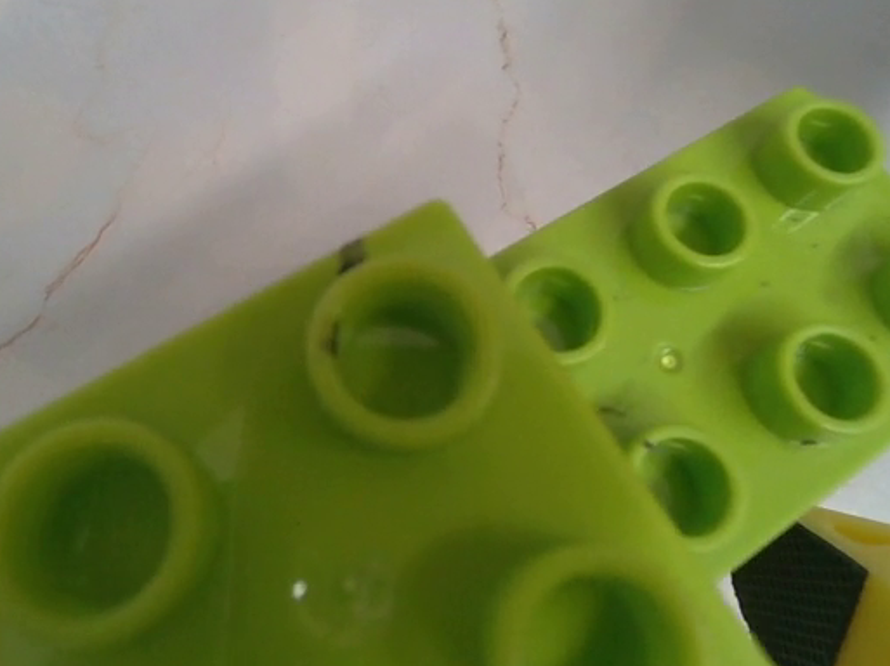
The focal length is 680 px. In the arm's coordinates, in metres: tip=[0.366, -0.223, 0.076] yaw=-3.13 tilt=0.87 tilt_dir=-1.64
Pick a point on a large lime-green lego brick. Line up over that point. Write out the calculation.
Large lime-green lego brick: pixel (353, 493)
Where the gripper would land: (402, 538)
Offset right in the image ≈ -0.007 m
Offset up in the image ≈ 0.001 m
Image right, in the arm's axes = (cos(yaw), sin(yaw)) = (cos(-3.13), sin(-3.13)) = (-1.000, -0.012)
Image up, in the arm's axes = (-sin(yaw), cos(yaw)) = (0.012, -1.000)
Move = offset right × image right + offset up × image up = -0.007 × (-1.000, -0.012) + 0.001 × (0.012, -1.000) = (0.007, -0.001) m
Goal = tip + move = (0.366, -0.223) + (0.007, -0.001) = (0.373, -0.224) m
Length of the move = √(0.007² + (-0.001)²) = 0.007 m
Lined up before the move (within 0.02 m)? 0.007 < 0.02, so yes
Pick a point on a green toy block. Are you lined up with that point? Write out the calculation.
Green toy block: pixel (743, 302)
Where the gripper would land: (402, 538)
Offset right in the image ≈ 0.035 m
Offset up in the image ≈ 0.023 m
Image right, in the arm's axes = (cos(yaw), sin(yaw)) = (cos(-3.13), sin(-3.13)) = (-1.000, -0.012)
Image up, in the arm's axes = (-sin(yaw), cos(yaw)) = (0.012, -1.000)
Move = offset right × image right + offset up × image up = 0.035 × (-1.000, -0.012) + 0.023 × (0.012, -1.000) = (-0.035, -0.023) m
Goal = tip + move = (0.366, -0.223) + (-0.035, -0.023) = (0.331, -0.246) m
Length of the move = √((-0.035)² + (-0.023)²) = 0.042 m
Lined up (within 0.02 m)? 0.042 ≥ 0.02, so no
